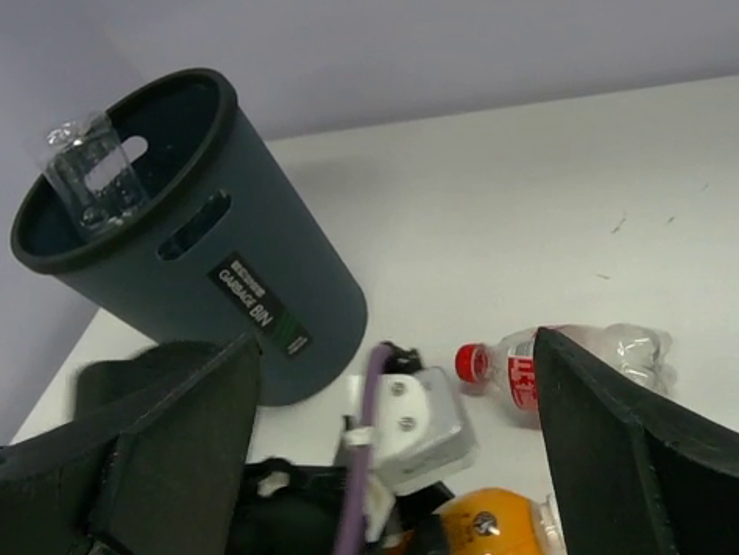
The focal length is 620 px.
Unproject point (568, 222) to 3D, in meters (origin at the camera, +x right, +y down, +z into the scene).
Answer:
(0.181, -0.050, 0.546)

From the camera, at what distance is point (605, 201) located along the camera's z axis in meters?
0.541

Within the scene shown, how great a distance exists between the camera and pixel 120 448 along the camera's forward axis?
85mm

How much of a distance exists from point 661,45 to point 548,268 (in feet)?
0.883

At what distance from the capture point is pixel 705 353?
414mm

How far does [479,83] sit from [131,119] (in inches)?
15.05

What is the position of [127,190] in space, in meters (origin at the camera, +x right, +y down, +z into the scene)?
(-0.190, -0.068, 0.498)

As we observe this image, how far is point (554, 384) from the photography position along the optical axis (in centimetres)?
12.7

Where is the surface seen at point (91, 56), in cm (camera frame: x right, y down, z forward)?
(-37.6, -30.0, 85.6)

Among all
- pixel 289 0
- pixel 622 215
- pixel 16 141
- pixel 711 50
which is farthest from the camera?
pixel 16 141

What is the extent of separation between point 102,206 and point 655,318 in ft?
1.409

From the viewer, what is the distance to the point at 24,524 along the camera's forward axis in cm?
6.5

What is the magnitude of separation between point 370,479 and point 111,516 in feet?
0.563

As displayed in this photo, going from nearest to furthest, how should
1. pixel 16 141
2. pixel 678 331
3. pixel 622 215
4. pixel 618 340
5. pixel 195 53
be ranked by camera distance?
pixel 618 340 < pixel 678 331 < pixel 622 215 < pixel 16 141 < pixel 195 53

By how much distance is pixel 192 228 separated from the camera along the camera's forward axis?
415 millimetres

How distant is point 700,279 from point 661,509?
0.438m

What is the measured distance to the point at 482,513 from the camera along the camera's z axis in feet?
1.082

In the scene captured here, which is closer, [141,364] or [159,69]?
[141,364]

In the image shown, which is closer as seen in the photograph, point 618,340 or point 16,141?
point 618,340

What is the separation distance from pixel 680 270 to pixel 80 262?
430 millimetres

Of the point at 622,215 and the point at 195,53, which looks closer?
the point at 622,215

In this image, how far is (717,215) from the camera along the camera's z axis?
1.561ft

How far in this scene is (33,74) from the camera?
793 mm
